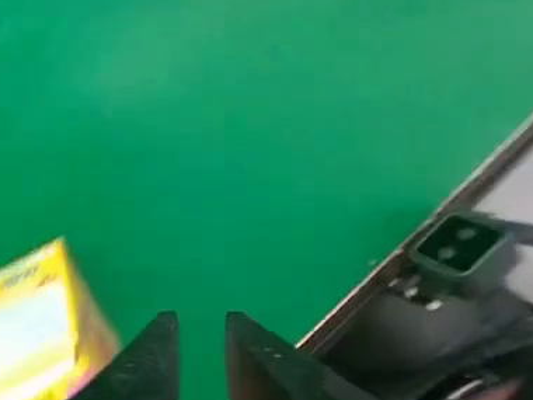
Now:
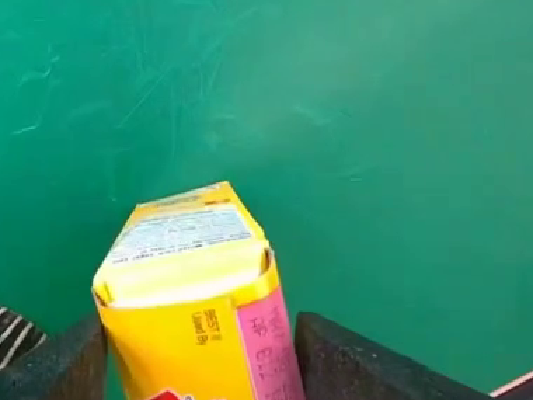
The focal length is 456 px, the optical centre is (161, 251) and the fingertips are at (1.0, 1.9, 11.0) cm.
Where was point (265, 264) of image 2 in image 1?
[76, 356]
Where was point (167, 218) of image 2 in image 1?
[12, 309]
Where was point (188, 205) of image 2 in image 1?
[28, 286]
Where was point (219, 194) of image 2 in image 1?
[53, 262]
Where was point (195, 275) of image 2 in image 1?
[35, 371]
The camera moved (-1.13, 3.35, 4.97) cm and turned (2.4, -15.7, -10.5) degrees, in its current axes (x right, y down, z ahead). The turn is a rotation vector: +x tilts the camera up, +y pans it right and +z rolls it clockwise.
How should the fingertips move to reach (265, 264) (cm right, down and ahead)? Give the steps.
In image 1: (76, 356)
Lens distortion: small
Corrected for the turn = (76, 356) rotated by (-2.4, 15.7, 10.5) degrees = (182, 368)
Disparity in y = 368 − 264 = 104 px
Pixels from centre = 368 − 251 = 117 px
Depth = (focal length × move down − pixels from centre × move ahead) / disparity = (456 × 3.35 − 117 × 4.97) / 104 = (1527.6 − 581.49) / 104 = 946.11 / 104 = 9.1 cm
Right of the camera = (x − centre x) × depth / focal length = (265 − 161) × 9.1 / 456 = 2.1 cm
Down from the camera = (y − centre y) × depth / focal length = (264 − 251) × 9.1 / 456 = 0.3 cm
From the fingertips = (right, down, depth) − fingertips = (2.1, 0.3, 9.1) − (1.0, 1.9, 11.0) = (1.1, -1.6, -1.9) cm
Would closing now pinch that exact spot? no
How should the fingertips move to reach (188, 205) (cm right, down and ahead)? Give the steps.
In image 1: (28, 286)
Lens distortion: small
Corrected for the turn = (28, 286) rotated by (-2.4, 15.7, 10.5) degrees = (150, 291)
Disparity in y = 291 − 205 = 86 px
Pixels from centre = 291 − 251 = 40 px
Depth = (focal length × move down − pixels from centre × move ahead) / disparity = (456 × 3.35 − 40 × 4.97) / 86 = (1527.6 − 198.8) / 86 = 1328.8 / 86 = 15.5 cm
Right of the camera = (x − centre x) × depth / focal length = (188 − 161) × 15.5 / 456 = 0.9 cm
Down from the camera = (y − centre y) × depth / focal length = (205 − 251) × 15.5 / 456 = -1.6 cm
From the fingertips = (right, down, depth) − fingertips = (0.9, -1.6, 15.5) − (1.0, 1.9, 11.0) = (-0.1, -3.5, 4.5) cm
Would closing now pinch that exact spot? no
